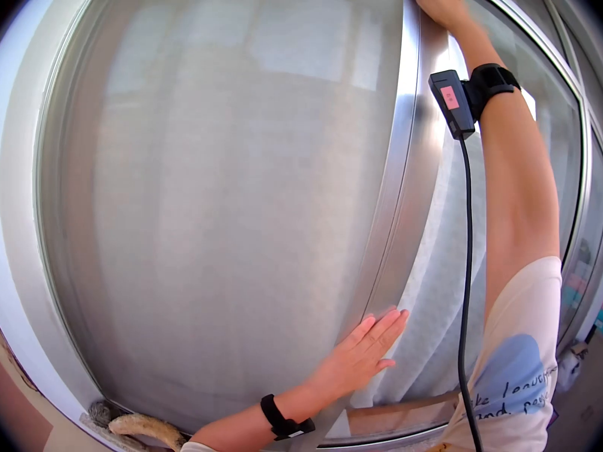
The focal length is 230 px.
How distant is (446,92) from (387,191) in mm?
129

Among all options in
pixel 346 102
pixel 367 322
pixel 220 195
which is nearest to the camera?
pixel 367 322

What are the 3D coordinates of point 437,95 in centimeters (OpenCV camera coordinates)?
(13.5, -13.0, 17.4)

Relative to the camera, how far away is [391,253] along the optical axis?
261 mm

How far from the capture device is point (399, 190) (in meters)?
0.243

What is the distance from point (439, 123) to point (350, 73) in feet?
0.745

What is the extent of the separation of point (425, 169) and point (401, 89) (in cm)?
9.7

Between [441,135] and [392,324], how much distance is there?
0.818ft

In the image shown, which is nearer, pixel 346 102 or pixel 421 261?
pixel 346 102

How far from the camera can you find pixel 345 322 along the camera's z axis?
0.290 meters

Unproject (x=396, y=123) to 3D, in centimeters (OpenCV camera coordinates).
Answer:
(10.5, -11.4, 22.4)

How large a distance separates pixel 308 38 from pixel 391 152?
0.982ft

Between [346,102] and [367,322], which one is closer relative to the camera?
[367,322]

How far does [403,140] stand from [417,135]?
1.9 cm

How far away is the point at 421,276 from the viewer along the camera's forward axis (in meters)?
0.473

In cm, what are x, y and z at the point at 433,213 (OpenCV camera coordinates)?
(27.3, -2.6, 42.4)

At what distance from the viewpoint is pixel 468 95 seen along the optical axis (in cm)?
14.9

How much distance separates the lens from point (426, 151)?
229 millimetres

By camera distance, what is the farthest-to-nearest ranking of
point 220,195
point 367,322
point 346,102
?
point 220,195
point 346,102
point 367,322

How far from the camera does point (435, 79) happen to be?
0.167 metres

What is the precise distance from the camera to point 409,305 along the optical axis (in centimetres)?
48.8

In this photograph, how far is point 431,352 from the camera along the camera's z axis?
56.6cm

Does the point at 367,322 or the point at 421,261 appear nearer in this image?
the point at 367,322
